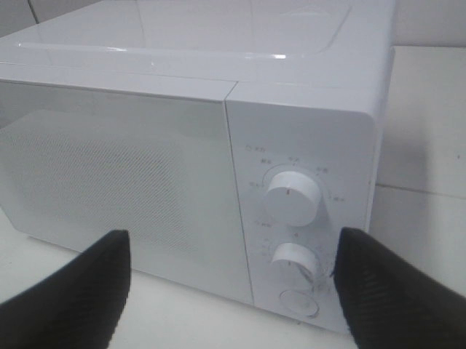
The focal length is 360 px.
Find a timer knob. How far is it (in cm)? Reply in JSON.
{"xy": [293, 196], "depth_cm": 24.2}
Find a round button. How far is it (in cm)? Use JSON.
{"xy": [298, 302], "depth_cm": 33.7}
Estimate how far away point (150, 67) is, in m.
0.299
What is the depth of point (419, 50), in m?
0.920
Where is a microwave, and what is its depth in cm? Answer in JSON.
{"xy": [209, 127], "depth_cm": 25.8}
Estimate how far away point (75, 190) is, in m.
0.381
